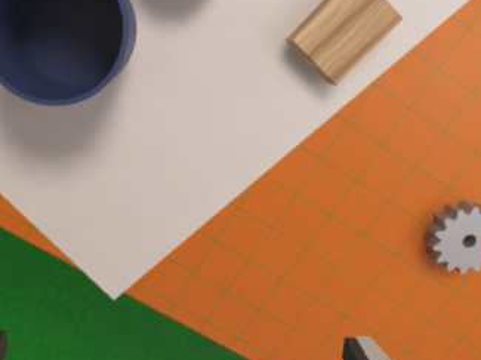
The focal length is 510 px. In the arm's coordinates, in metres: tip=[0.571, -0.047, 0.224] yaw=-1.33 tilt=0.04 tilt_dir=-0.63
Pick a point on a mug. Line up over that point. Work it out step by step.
Mug: pixel (52, 21)
Where the gripper would land: (165, 123)
Offset right in the picture ≈ -0.074 m
Offset up in the picture ≈ 0.068 m
Picture right, in the arm's axes = (cos(yaw), sin(yaw)) = (cos(-1.33), sin(-1.33)) = (0.238, -0.971)
Picture up, in the arm's axes = (-sin(yaw), cos(yaw)) = (0.971, 0.238)
Move = offset right × picture right + offset up × picture up = -0.074 × (0.238, -0.971) + 0.068 × (0.971, 0.238) = (0.048, 0.088) m
Target = tip + move = (0.571, -0.047) + (0.048, 0.088) = (0.619, 0.041) m
Distance to move = √(0.048² + 0.088²) = 0.100 m
Lined up before moving (within 0.02 m)? 0.100 ≥ 0.02, so no
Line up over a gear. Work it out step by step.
Gear: pixel (463, 236)
Where the gripper would land: (165, 123)
Offset right in the picture ≈ 0.215 m
Offset up in the picture ≈ -0.076 m
Picture right, in the arm's axes = (cos(yaw), sin(yaw)) = (cos(-1.33), sin(-1.33)) = (0.238, -0.971)
Picture up, in the arm's axes = (-sin(yaw), cos(yaw)) = (0.971, 0.238)
Move = offset right × picture right + offset up × picture up = 0.215 × (0.238, -0.971) + (-0.076) × (0.971, 0.238) = (-0.023, -0.227) m
Target = tip + move = (0.571, -0.047) + (-0.023, -0.227) = (0.548, -0.274) m
Distance to move = √((-0.023)² + (-0.227)²) = 0.228 m
Lined up before moving (within 0.02 m)? 0.228 ≥ 0.02, so no
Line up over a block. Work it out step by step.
Block: pixel (344, 27)
Where the gripper would land: (165, 123)
Offset right in the picture ≈ 0.112 m
Offset up in the picture ≈ 0.065 m
Picture right, in the arm's axes = (cos(yaw), sin(yaw)) = (cos(-1.33), sin(-1.33)) = (0.238, -0.971)
Picture up, in the arm's axes = (-sin(yaw), cos(yaw)) = (0.971, 0.238)
Move = offset right × picture right + offset up × picture up = 0.112 × (0.238, -0.971) + 0.065 × (0.971, 0.238) = (0.090, -0.093) m
Target = tip + move = (0.571, -0.047) + (0.090, -0.093) = (0.661, -0.140) m
Distance to move = √(0.090² + (-0.093)²) = 0.129 m
Lined up before moving (within 0.02 m)? 0.129 ≥ 0.02, so no
